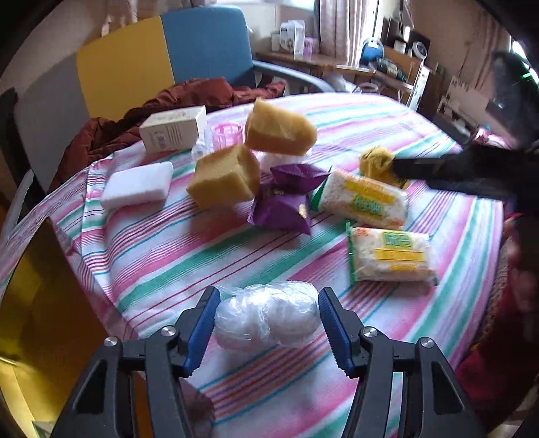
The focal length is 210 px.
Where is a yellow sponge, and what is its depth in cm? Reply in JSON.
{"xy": [227, 175], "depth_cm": 17.3}
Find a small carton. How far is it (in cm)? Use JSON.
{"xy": [175, 129], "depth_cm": 25.2}
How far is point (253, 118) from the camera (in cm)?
16.2
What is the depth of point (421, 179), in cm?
10.2
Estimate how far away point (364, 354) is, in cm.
6.6
